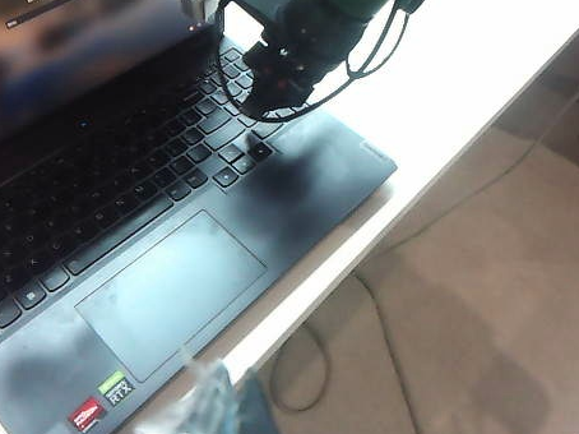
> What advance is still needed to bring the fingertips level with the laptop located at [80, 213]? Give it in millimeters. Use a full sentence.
Along the tool axis, the laptop located at [80, 213] sits beyond the tool tip by 315 millimeters.
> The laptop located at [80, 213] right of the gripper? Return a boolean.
false
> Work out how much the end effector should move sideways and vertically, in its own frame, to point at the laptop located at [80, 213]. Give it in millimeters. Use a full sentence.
The gripper should go 159 millimeters to the left and 183 millimeters down.
